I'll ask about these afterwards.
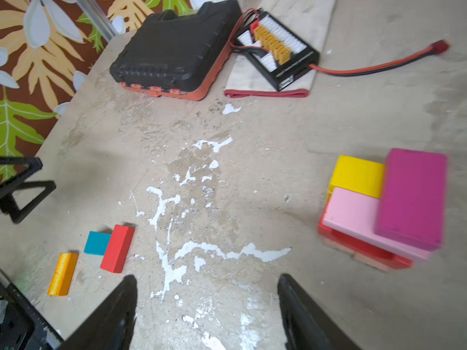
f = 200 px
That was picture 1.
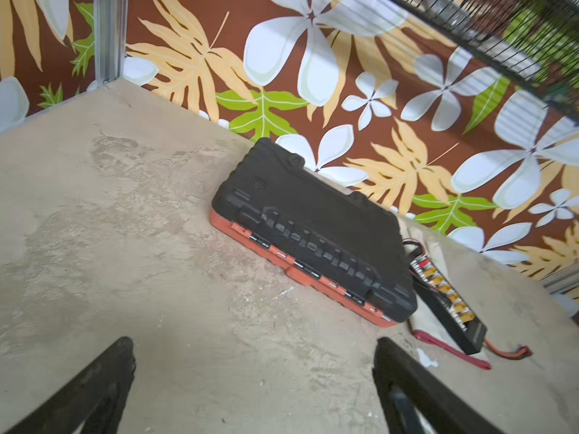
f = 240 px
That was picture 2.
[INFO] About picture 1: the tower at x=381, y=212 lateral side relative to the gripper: Right.
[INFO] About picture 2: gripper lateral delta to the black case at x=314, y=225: 77 millimeters to the right.
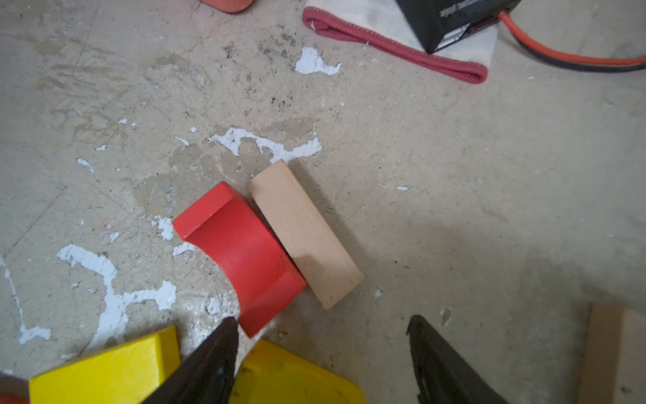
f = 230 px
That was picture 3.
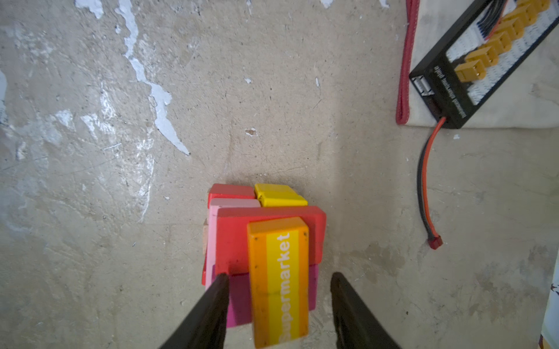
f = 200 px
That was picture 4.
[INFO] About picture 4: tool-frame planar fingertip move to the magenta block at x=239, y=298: 20 millimeters to the left; 16 millimeters down.
